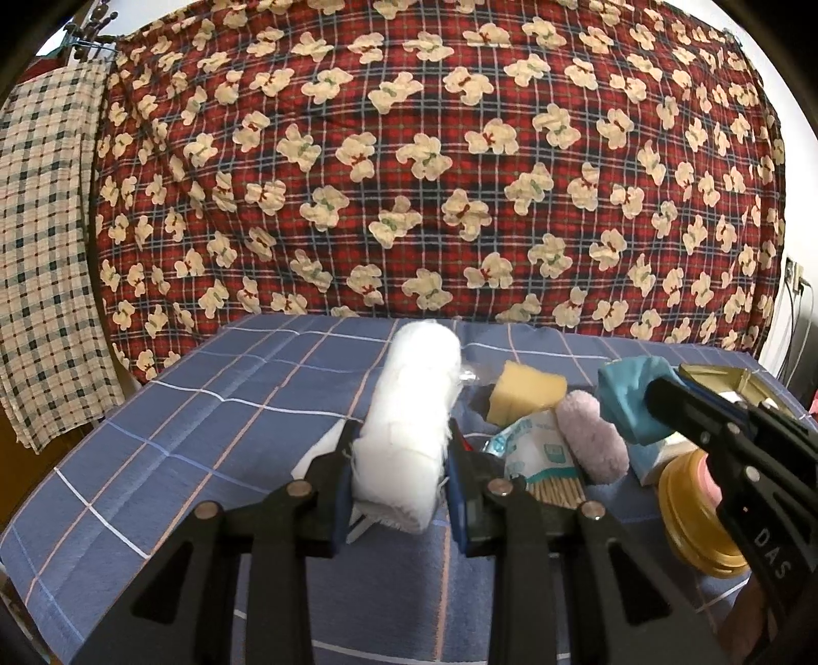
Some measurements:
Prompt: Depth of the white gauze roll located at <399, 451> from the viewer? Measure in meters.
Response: about 0.089 meters

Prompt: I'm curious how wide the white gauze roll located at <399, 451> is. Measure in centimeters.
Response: about 2.8 centimeters

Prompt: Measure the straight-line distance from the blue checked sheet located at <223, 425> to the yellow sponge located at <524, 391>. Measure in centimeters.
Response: about 26.7 centimeters

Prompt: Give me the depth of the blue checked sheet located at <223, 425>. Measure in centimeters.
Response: about 24.6 centimeters

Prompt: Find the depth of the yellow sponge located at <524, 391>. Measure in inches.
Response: about 9.7 inches

